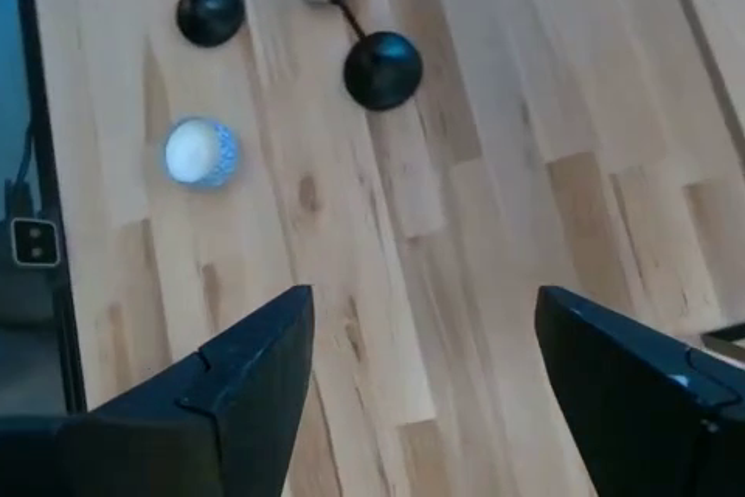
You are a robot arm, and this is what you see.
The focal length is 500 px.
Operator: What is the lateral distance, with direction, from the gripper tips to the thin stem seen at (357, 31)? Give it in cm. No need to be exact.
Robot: left: 4
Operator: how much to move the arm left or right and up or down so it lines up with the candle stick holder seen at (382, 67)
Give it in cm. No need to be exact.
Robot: left: 1, then up: 3
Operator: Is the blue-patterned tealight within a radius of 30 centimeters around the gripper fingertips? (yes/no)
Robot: no
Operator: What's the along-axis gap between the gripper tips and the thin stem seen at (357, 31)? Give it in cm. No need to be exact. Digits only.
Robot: 38
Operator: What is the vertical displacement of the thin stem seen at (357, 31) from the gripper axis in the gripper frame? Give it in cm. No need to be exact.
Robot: up: 6
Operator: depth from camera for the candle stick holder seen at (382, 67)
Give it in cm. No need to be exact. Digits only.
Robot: 42
